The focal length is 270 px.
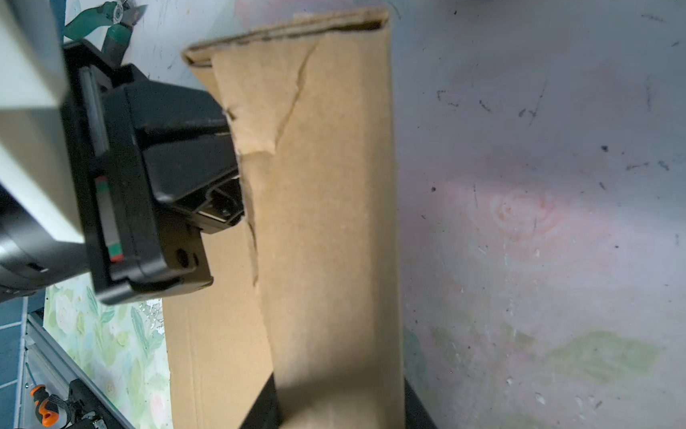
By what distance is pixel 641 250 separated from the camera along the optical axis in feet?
0.525

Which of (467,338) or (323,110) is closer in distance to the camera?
(323,110)

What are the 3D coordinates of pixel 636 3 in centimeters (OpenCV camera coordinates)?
(16.2, -10.9, 16.3)

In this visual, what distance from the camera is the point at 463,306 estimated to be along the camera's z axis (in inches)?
7.71

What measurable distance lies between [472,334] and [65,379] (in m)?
0.657

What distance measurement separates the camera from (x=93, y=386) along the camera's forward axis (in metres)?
0.410

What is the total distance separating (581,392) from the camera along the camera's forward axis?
0.169 m

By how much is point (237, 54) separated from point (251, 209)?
0.113 ft

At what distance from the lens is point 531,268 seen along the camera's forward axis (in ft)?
0.590

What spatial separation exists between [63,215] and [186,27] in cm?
30.7

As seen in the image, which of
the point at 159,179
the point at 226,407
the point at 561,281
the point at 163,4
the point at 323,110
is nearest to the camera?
the point at 323,110

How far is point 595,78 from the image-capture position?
169 mm

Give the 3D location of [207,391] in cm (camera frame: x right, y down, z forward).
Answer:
(-15.5, 18.9, 29.6)

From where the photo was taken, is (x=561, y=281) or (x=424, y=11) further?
(x=424, y=11)

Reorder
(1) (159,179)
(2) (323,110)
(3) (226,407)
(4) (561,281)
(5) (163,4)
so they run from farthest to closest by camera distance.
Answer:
(5) (163,4) → (3) (226,407) → (4) (561,281) → (1) (159,179) → (2) (323,110)

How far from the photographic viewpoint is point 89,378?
416mm

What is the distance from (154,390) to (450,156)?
447 millimetres

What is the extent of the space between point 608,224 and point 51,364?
2.603ft

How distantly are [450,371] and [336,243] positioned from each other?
18.4 centimetres

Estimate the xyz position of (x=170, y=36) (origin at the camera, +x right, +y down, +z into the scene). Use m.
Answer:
(-0.208, -0.199, 0.323)

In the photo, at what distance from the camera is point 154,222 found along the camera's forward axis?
0.328 feet

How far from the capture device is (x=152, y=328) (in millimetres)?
345
